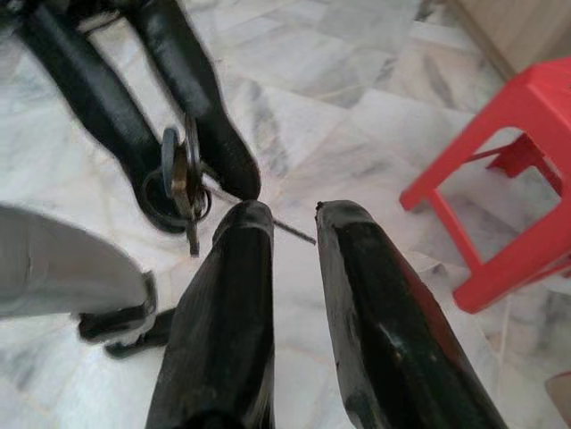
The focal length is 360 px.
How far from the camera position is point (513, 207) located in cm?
95.9

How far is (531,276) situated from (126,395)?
80.6 cm

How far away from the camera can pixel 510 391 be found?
2.508 ft

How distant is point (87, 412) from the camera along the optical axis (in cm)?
66.6

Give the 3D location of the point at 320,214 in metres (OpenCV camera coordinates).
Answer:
(0.009, 0.001, 0.093)

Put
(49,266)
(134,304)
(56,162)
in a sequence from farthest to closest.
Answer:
(56,162) > (134,304) > (49,266)

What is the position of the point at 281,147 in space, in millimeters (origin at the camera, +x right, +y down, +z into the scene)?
(-14, -179, 1034)

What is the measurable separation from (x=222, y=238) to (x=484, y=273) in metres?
0.795

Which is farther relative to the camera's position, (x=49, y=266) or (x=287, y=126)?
(x=287, y=126)

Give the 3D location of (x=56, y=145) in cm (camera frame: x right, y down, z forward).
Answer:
(-64.0, -17.9, 100.3)

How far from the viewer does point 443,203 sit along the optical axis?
812 mm

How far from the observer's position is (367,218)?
0.082 m

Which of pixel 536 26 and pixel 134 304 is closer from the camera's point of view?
pixel 134 304

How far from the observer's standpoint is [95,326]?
0.430 m

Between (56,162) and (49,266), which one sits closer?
(49,266)

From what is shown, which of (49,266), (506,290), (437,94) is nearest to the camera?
(49,266)

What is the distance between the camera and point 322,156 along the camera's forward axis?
1021 mm

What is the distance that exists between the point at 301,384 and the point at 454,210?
58.6 centimetres

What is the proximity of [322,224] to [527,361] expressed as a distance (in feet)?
3.073

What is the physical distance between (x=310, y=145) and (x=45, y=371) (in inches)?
31.86

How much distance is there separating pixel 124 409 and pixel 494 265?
0.763 metres

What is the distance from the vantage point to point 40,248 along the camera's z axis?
294mm

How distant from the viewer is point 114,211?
90.4 centimetres
